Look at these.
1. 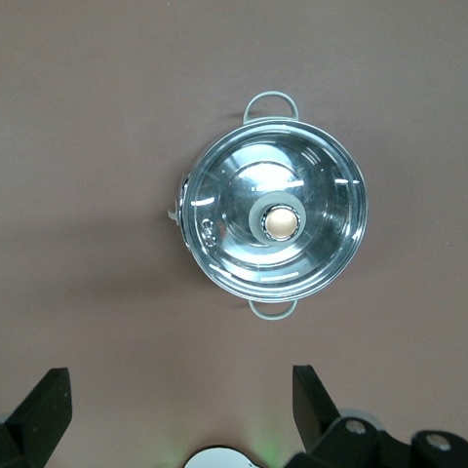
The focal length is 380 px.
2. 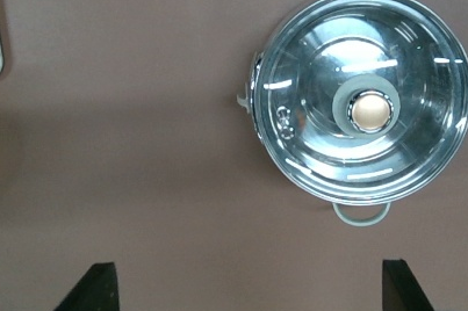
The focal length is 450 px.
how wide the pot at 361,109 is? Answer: About 24.6cm
